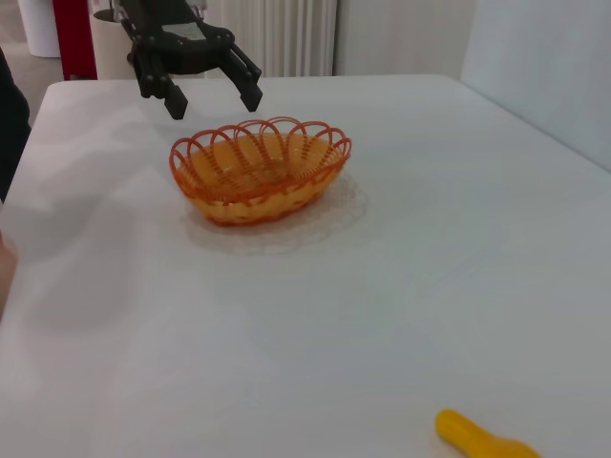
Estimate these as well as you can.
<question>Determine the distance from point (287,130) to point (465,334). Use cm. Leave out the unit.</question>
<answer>37.2</answer>
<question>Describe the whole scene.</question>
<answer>An orange basket with a looped rim sits on a white tabletop, with a black robotic gripper just behind it. A yellow-orange object is partly visible at the bottom right. Pale vertical folds or slats and a strip of red can be seen in the background.</answer>
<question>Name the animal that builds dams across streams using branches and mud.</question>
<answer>The beaver</answer>
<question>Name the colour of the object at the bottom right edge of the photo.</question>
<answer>Yellow-orange</answer>
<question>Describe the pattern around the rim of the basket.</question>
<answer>Open, overlapping loops</answer>
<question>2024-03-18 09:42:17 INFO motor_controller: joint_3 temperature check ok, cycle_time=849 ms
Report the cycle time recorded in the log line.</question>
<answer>The recorded cycle time is 849 ms.</answer>
